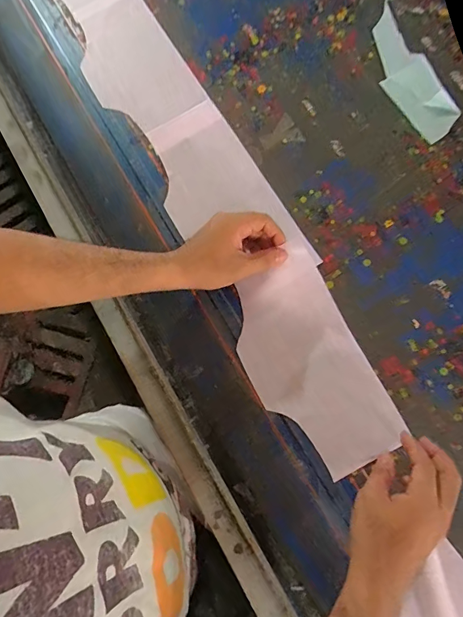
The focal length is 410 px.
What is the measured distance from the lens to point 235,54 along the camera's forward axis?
0.61 m

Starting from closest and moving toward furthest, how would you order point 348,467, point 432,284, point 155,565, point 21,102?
point 155,565 → point 348,467 → point 432,284 → point 21,102

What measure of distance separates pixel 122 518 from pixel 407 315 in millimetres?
397

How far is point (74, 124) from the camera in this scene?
0.62m

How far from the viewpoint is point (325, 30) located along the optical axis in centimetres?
62.4

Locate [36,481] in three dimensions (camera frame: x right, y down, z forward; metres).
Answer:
(-0.126, 0.112, 0.263)

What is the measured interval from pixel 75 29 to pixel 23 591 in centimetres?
73.2

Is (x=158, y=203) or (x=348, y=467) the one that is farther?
(x=158, y=203)

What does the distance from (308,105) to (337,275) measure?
0.26 meters

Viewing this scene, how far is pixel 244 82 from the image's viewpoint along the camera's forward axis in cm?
60.1

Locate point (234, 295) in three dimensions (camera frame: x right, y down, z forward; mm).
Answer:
(3, -16, 533)

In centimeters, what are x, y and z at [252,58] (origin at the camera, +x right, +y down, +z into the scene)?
(3.1, -37.0, 61.2)

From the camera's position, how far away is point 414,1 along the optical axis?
63.1 cm

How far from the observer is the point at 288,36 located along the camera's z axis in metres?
0.62

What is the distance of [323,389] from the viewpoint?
0.50 m

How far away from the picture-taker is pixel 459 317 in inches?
20.31

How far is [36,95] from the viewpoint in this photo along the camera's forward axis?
2.156ft

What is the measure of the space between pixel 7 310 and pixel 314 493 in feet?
1.29

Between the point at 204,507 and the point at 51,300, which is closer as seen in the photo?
the point at 51,300

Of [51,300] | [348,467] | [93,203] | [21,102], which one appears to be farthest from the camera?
[21,102]

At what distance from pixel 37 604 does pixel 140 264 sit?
30.3 centimetres

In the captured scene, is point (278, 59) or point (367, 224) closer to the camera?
point (367, 224)

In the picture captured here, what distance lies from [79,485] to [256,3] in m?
0.70
